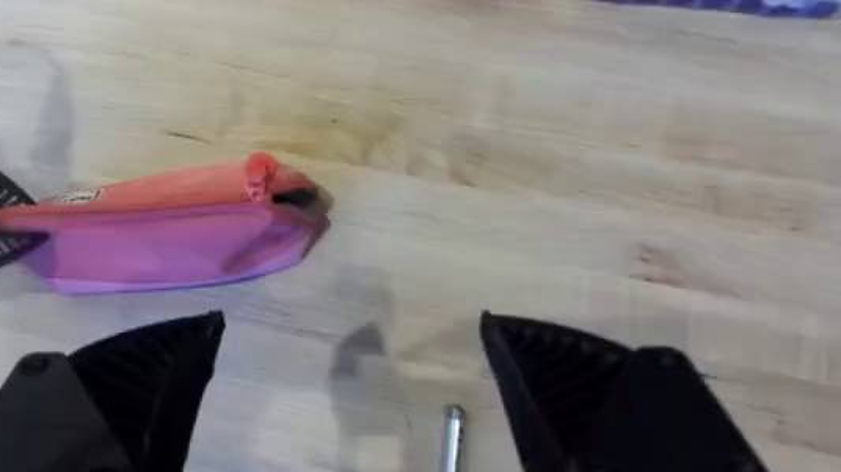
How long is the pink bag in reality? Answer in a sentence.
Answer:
The longest side of the pink bag is approximately 21.7 cm.
